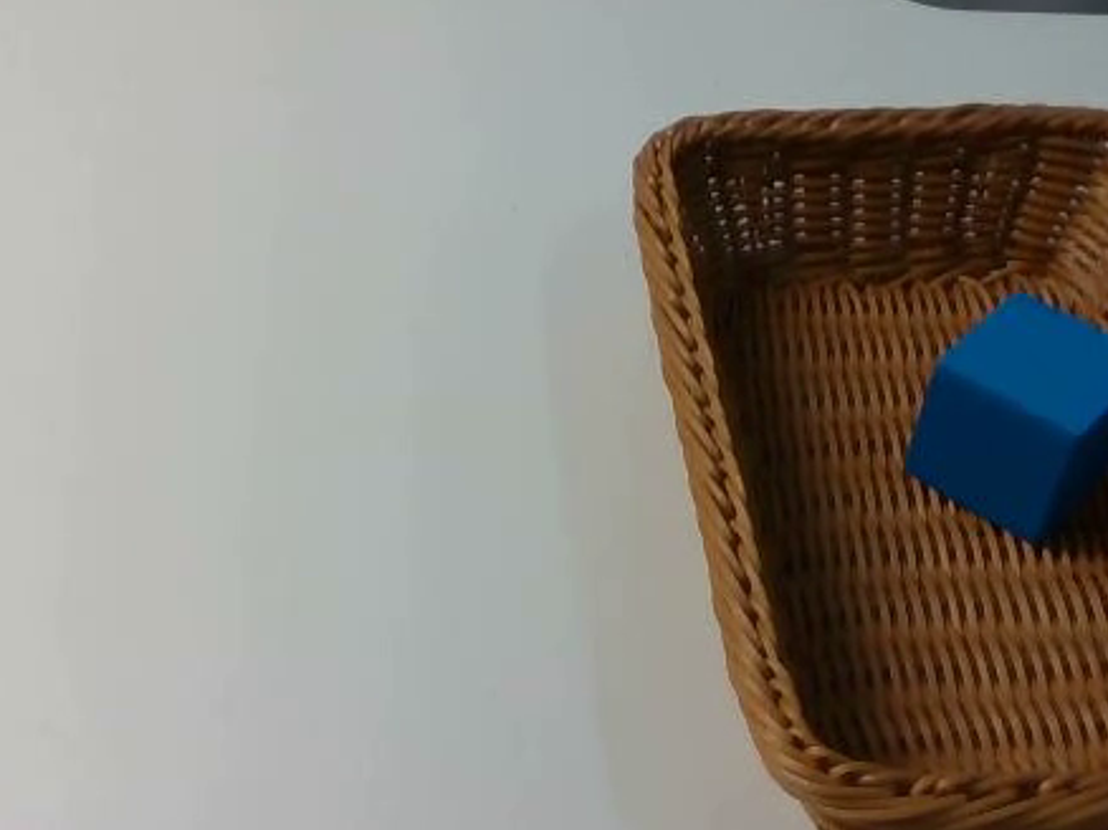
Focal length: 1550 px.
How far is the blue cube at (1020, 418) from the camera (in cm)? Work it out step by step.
Physical size ≈ 7.0 cm
Edge pixels: (974, 513), (1071, 318)
Size in pixels = √((1071 - 974)² + (513 - 318)²) = 218 px
Distance from the camera = focal length × physical size / size in pixels = 1550 × 7.0 / 218 = 49.8 cm
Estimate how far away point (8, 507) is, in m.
0.52
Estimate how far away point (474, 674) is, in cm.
48.4
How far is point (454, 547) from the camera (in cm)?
51.8
